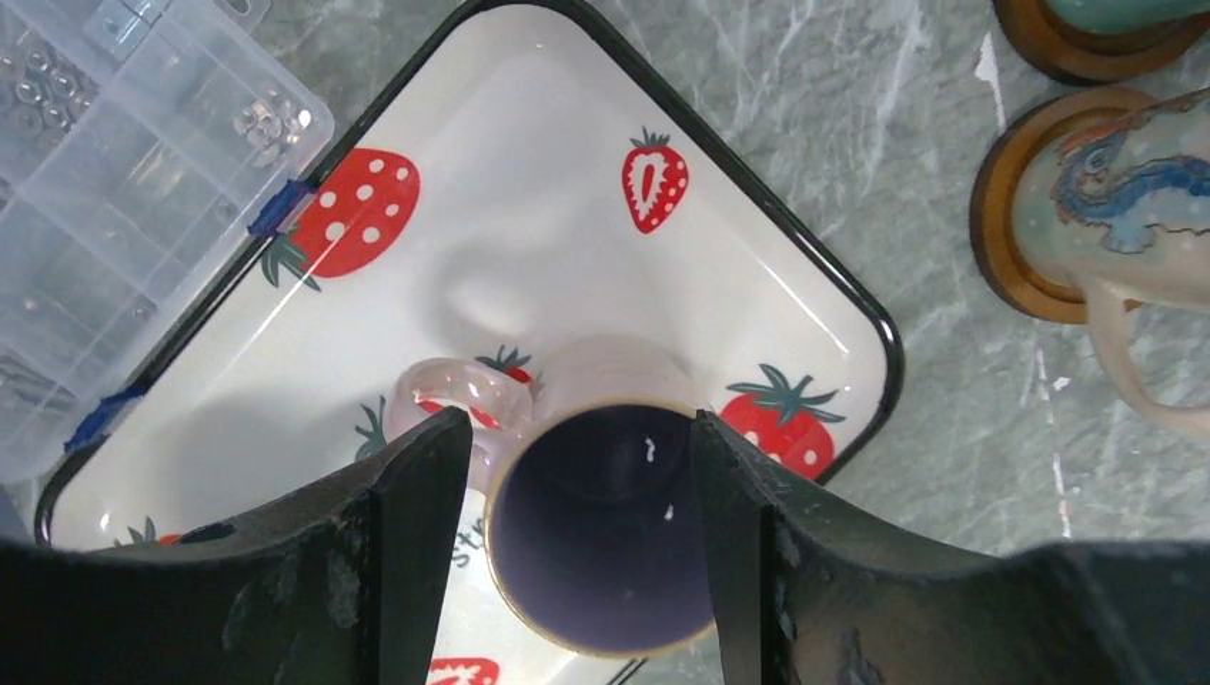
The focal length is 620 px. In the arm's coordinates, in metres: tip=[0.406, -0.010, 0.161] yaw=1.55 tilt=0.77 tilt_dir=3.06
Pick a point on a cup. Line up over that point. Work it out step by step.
Cup: pixel (607, 605)
Going straight down, the gripper lands at: (571, 345)
Gap right in the image: about 0.012 m
Gap up in the image: about -0.077 m
Image right, in the arm's axes = (cos(yaw), sin(yaw)) = (cos(1.55), sin(1.55)) = (0.021, 1.000)
Image up, in the arm's axes = (-sin(yaw), cos(yaw)) = (-1.000, 0.021)
Move = gap right * image right + gap up * image up = 0.012 * (0.021, 1.000) + (-0.077) * (-1.000, 0.021) = (0.077, 0.010) m
New position = tip + move = (0.406, -0.010) + (0.077, 0.010) = (0.483, 0.000) m
Length of the move = sqrt(0.077^2 + 0.010^2) = 0.078 m
Already lined up (within 0.02 m)? 0.078 >= 0.02, so no
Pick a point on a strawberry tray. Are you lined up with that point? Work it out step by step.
Strawberry tray: pixel (535, 213)
Going straight down, the gripper lands at: (571, 345)
Gap right in the image: about -0.017 m
Gap up in the image: about 0.061 m
Image right, in the arm's axes = (cos(yaw), sin(yaw)) = (cos(1.55), sin(1.55)) = (0.021, 1.000)
Image up, in the arm's axes = (-sin(yaw), cos(yaw)) = (-1.000, 0.021)
Move = gap right * image right + gap up * image up = -0.017 * (0.021, 1.000) + 0.061 * (-1.000, 0.021) = (-0.061, -0.016) m
New position = tip + move = (0.406, -0.010) + (-0.061, -0.016) = (0.345, -0.026) m
Length of the move = sqrt((-0.061)^2 + (-0.016)^2) = 0.063 m
Lined up (within 0.02 m)? 0.063 >= 0.02, so no
